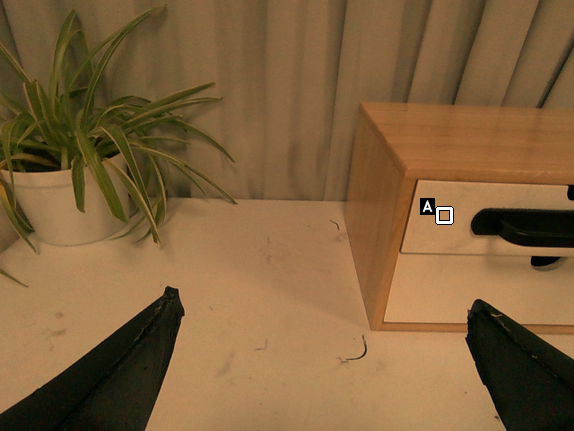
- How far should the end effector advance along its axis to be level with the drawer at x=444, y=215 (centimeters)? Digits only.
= 21.6
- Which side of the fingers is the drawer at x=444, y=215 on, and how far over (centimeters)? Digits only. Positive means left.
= -14.0
